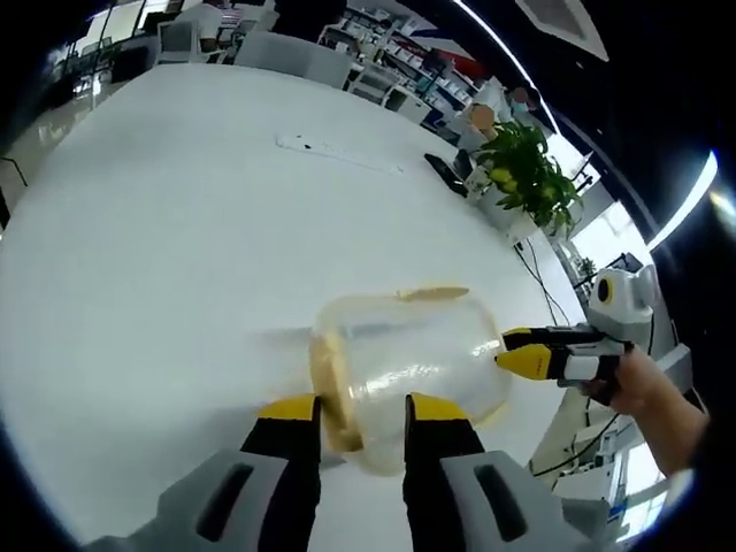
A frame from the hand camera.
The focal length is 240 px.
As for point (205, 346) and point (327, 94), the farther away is point (327, 94).
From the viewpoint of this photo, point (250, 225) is 0.218 m away.
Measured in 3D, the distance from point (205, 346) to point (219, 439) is 0.068 m.
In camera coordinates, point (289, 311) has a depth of 0.197 m.
